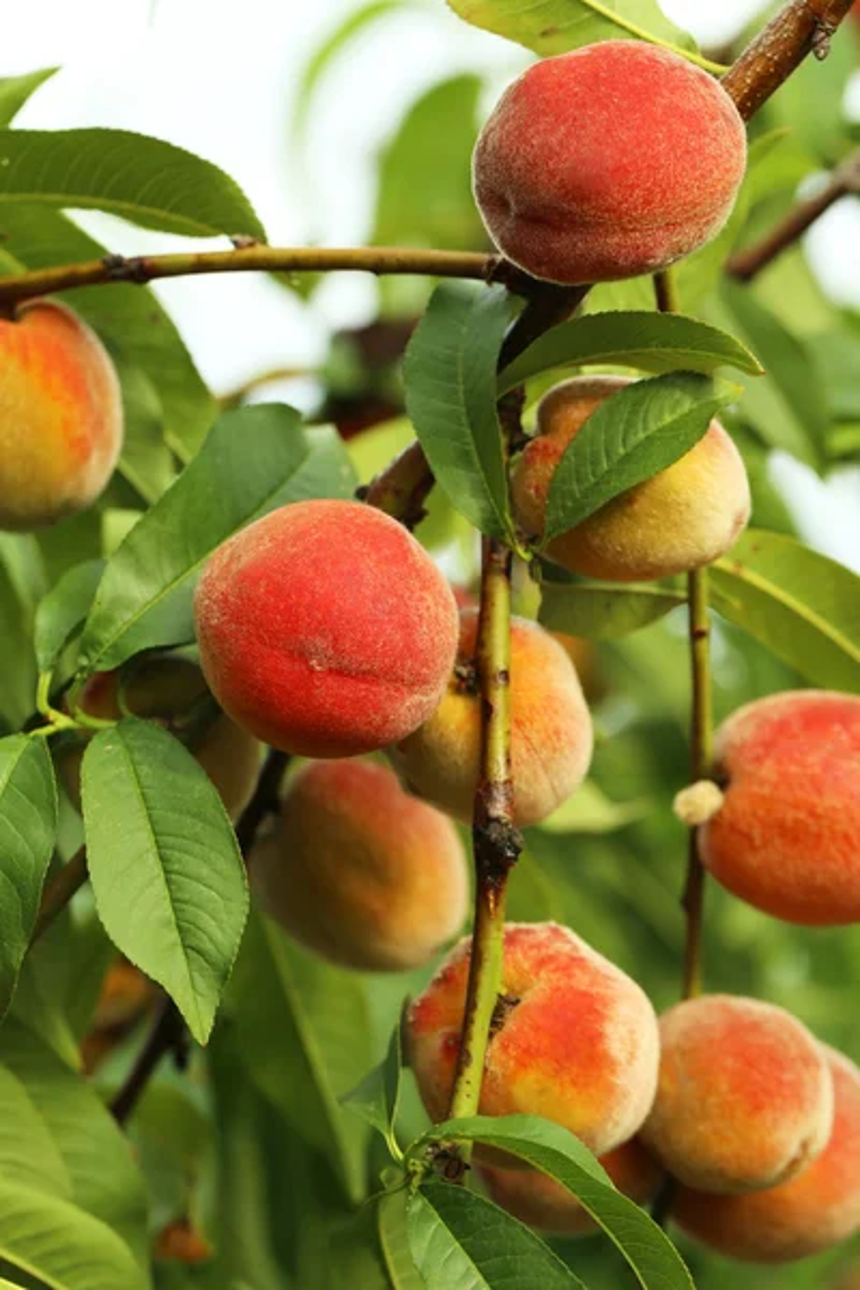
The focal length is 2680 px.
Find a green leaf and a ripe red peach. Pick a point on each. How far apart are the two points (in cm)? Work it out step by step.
Green leaf: pixel (164, 865), depth: about 64.9 cm
Ripe red peach: pixel (609, 164), depth: about 64.7 cm
Offset across the image: about 20.1 cm
Depth offset = 64.9 - 64.7 = 0.2 cm
Distance = sqrt(offset across the image^2 + depth offset^2) = sqrt(20.1^2 + 0.2^2) = 20.1 cm
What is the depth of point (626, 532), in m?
0.69
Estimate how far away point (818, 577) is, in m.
0.81
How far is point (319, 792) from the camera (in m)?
0.80
